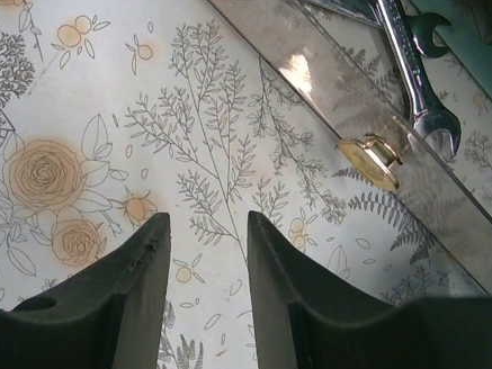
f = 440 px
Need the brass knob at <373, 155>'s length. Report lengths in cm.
3.3 centimetres.
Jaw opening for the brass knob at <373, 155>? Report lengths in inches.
0.8 inches.
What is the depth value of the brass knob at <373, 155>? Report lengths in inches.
9.1 inches.
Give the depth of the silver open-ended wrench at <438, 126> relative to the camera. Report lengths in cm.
28.3 centimetres.
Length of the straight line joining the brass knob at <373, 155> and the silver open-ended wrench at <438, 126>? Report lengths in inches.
3.3 inches.
